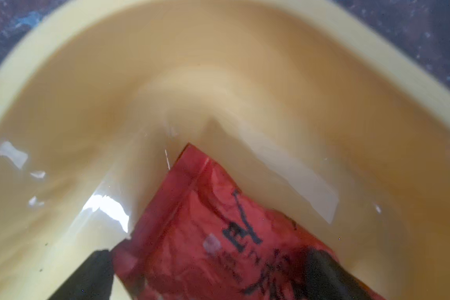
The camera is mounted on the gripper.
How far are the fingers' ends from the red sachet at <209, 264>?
0.3 in

